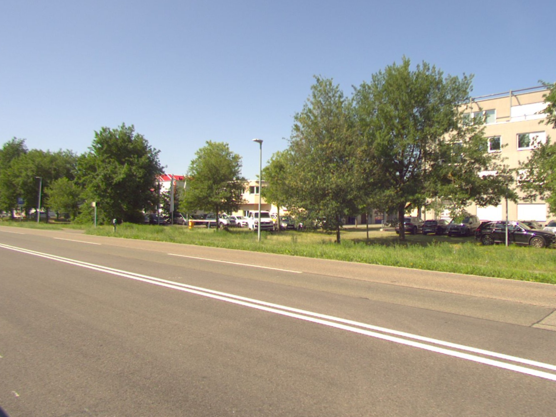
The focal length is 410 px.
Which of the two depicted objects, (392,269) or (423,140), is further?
(423,140)

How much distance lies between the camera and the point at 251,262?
41.2 feet

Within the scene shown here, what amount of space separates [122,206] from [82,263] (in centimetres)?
3428

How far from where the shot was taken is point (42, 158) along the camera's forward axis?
6485 centimetres

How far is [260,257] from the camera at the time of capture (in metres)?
14.1

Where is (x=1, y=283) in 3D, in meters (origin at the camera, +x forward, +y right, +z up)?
(8.72, -5.43, -1.44)

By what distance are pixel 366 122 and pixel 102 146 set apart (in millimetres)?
28969

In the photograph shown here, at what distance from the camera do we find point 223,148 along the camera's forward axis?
74.8 meters

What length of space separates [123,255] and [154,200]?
3277cm

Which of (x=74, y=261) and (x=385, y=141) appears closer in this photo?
(x=74, y=261)

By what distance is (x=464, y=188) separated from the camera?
26221 millimetres

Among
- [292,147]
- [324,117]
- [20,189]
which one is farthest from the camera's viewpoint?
[20,189]

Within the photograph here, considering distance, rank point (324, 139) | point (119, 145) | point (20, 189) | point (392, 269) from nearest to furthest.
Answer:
point (392, 269)
point (324, 139)
point (119, 145)
point (20, 189)

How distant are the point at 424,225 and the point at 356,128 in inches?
620

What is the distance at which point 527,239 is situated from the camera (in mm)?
23923

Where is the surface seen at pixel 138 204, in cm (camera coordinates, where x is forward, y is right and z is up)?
(4762, -1544, 42)

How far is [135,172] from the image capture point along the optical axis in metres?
44.7

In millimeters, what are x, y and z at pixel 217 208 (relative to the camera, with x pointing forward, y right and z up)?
(34488, -4894, 26)

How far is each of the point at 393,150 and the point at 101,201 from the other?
30.1 metres

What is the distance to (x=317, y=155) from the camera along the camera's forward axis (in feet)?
88.6

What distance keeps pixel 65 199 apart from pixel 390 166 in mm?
42926

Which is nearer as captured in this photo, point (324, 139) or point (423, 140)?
point (324, 139)

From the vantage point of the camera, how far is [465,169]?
2496 cm
